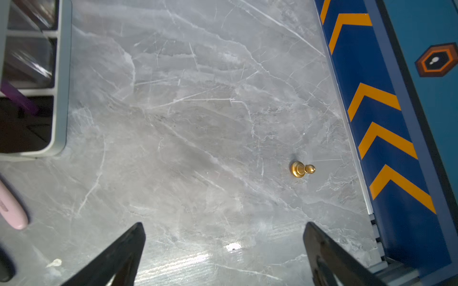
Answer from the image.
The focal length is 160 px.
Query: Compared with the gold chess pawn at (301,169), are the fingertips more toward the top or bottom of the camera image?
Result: Bottom.
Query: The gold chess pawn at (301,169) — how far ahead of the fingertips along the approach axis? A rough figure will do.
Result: About 15 cm.
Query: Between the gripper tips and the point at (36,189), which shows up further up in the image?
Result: The point at (36,189).
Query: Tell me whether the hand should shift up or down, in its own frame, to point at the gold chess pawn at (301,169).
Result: Down.
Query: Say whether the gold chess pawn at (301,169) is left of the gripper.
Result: No.
